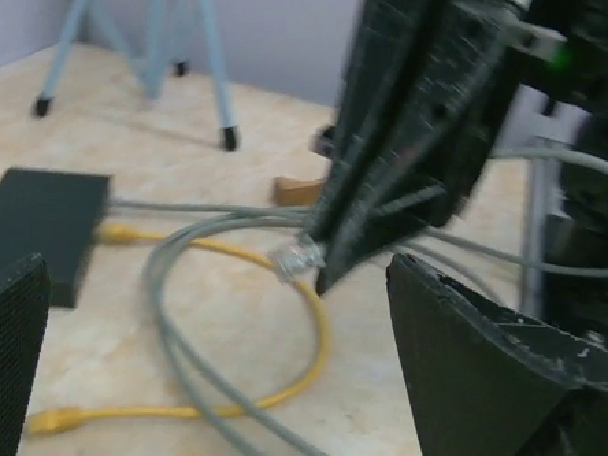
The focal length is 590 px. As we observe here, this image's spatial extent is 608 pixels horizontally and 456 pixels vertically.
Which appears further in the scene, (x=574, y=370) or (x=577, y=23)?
(x=577, y=23)

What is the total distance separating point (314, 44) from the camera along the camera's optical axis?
838 millimetres

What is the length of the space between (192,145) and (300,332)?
0.991 feet

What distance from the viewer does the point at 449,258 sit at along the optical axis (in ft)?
1.838

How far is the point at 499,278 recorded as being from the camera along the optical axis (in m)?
0.550

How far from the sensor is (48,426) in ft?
1.111

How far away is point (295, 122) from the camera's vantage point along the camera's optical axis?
759 millimetres

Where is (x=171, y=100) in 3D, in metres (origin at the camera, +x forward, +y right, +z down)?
(0.761, -0.176, -0.169)

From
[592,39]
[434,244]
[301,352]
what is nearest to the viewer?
[592,39]

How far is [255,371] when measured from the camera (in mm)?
415

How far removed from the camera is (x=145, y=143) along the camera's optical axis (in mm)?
656

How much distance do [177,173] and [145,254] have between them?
0.464 ft

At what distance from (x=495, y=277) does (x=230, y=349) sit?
25.5 cm

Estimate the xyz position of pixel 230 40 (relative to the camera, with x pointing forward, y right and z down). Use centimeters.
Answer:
(87.1, -11.1, -28.3)

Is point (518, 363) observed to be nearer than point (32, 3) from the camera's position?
Yes

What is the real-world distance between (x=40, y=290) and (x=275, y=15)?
0.770 meters

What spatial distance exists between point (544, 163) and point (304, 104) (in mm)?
305

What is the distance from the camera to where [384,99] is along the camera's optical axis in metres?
0.233

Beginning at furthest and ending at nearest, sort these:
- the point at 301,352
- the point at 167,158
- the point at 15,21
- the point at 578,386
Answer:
the point at 15,21 > the point at 167,158 > the point at 301,352 > the point at 578,386

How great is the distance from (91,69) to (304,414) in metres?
0.626

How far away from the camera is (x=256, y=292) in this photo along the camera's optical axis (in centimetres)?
48.1

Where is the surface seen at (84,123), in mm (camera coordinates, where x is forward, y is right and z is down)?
(672, -262, -124)

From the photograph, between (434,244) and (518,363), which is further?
(434,244)
